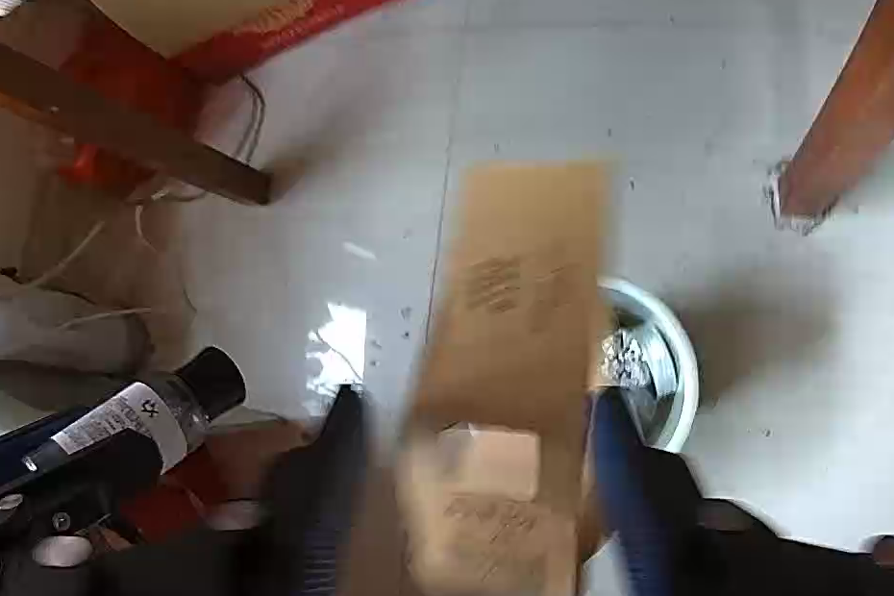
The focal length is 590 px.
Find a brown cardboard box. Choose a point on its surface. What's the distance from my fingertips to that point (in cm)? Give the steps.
Where the fingertips would meet: at (478, 421), depth ≈ 12.9 cm
Brown cardboard box: at (497, 348), depth ≈ 12.6 cm
Forward = object depth − fingertip depth = 12.6 − 12.9 = -0.3 cm
Right of the fingertips ≈ 0.4 cm
Down from the fingertips ≈ -1.7 cm
Straight-line distance = √(forward² + right² + down²) = √((-0.3)² + 0.4² + (-1.7)²) = 1.8 cm
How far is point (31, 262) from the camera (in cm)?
78.7
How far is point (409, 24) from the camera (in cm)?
71.8
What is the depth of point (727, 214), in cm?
57.8
